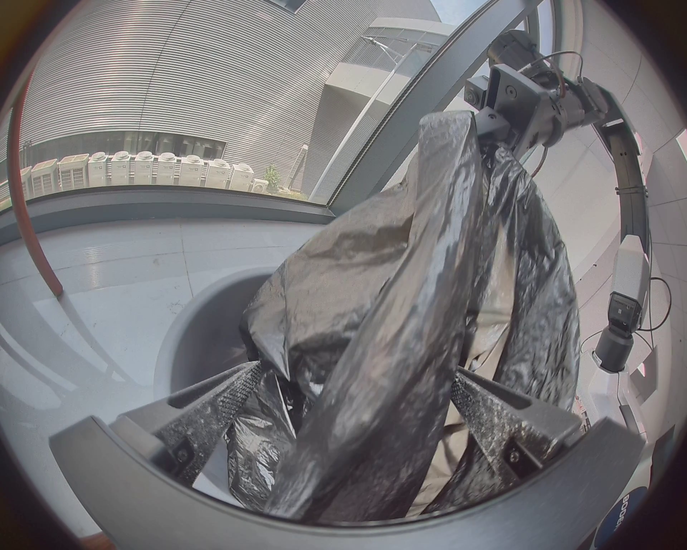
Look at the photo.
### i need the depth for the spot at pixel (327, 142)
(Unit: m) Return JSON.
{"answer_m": 0.626}

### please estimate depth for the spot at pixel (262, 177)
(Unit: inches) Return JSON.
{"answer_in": 23.4}

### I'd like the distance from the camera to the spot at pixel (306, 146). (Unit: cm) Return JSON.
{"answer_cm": 59.6}

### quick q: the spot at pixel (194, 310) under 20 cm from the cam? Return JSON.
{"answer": true}

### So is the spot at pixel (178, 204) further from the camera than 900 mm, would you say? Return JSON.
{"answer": false}

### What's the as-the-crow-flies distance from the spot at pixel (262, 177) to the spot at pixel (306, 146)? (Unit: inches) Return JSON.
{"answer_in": 7.7}

